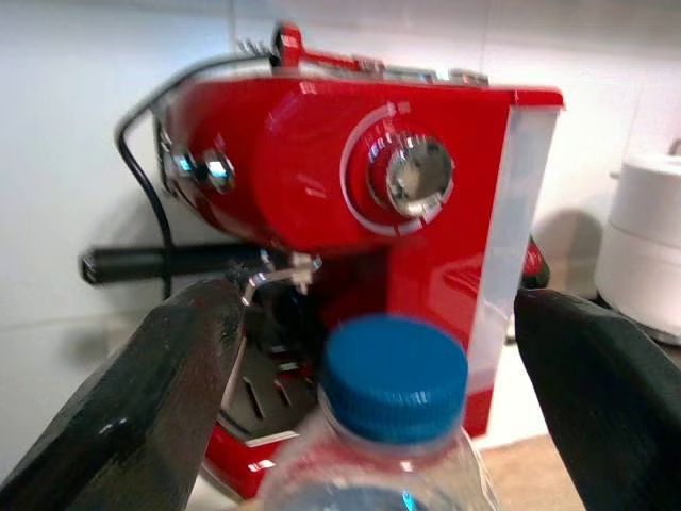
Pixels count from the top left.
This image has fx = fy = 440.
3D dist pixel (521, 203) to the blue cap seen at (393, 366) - 23.2 cm
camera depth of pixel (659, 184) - 42.5 cm
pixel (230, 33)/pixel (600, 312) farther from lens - pixel (230, 33)
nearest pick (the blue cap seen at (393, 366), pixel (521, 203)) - the blue cap seen at (393, 366)
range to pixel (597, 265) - 52.3 cm
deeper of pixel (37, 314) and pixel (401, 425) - pixel (37, 314)
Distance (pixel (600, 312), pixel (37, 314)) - 45.4 cm
